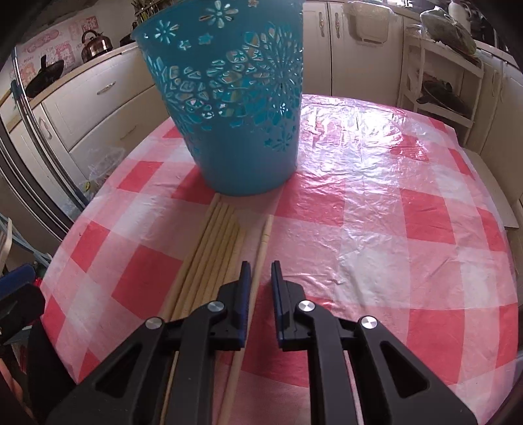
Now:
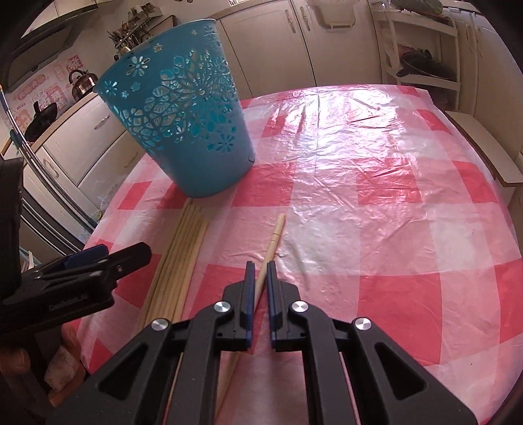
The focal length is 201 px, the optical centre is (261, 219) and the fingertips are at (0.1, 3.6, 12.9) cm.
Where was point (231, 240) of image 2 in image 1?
[279, 257]
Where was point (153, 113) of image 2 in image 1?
[215, 81]
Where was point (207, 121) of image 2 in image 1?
[275, 112]
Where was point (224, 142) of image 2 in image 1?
[282, 140]
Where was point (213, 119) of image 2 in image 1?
[281, 112]
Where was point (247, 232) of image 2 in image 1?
[298, 251]
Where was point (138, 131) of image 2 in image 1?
[182, 100]
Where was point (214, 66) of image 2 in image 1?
[298, 52]
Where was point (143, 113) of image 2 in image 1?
[201, 78]
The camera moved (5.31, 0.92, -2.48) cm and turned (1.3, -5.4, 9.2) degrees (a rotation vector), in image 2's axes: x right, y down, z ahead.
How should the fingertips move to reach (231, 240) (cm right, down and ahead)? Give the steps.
Same point in image 1: (279, 257)
Lens distortion: small
With the camera's turn undone = (279, 257) rotated by (-1.3, 5.4, -9.2) degrees = (305, 257)
Shift in x = 305 - 231 = 74 px
Pixels from centre = 305 - 261 = 44 px
Depth = (focal length × move right - pixels from centre × move ahead) / shift = (201 × 5.31 - 44 × (-2.48)) / 74 = (1067.31 - (-109.12)) / 74 = 1176.43 / 74 = 15.9 cm
Right of the camera = (x - centre x) × depth / focal length = (231 - 261) × 15.9 / 201 = -2.4 cm
Down from the camera = (y - centre y) × depth / focal length = (240 - 219) × 15.9 / 201 = 1.7 cm
From the fingertips = (right, down, depth) - fingertips = (-2.4, 1.7, 15.9) - (0.1, 3.6, 12.9) = (-2.5, -1.9, 3.0) cm
Between the fingers? no
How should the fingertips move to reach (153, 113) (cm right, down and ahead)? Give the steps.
Same point in image 1: (215, 81)
Lens distortion: too large to triangulate
Depth by eye ≈ 12.0 cm
Right of the camera ≈ -8.2 cm
Down from the camera ≈ -7.9 cm
From the fingertips = (right, down, depth) - fingertips = (-8.2, -7.9, 12.0) - (0.1, 3.6, 12.9) = (-8.3, -11.5, -0.9) cm
Between the fingers? no
